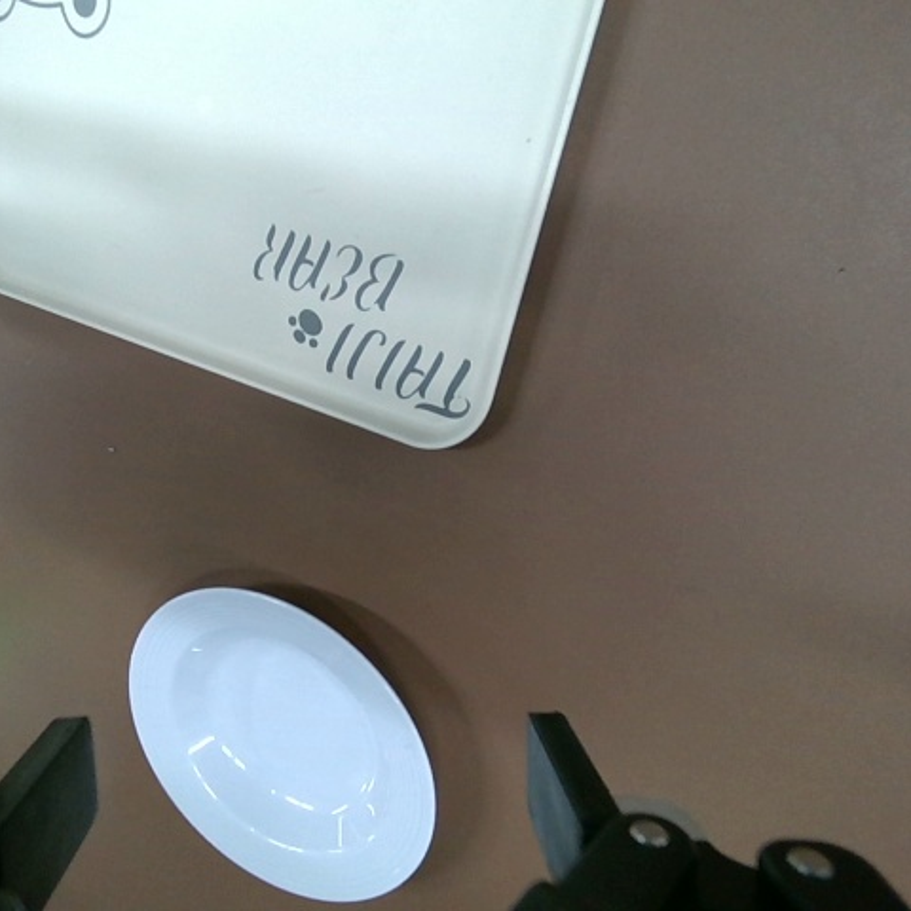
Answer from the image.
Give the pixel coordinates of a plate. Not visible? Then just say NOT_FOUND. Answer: (281, 762)
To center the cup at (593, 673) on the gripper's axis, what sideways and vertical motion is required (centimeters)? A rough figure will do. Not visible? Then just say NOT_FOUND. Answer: NOT_FOUND
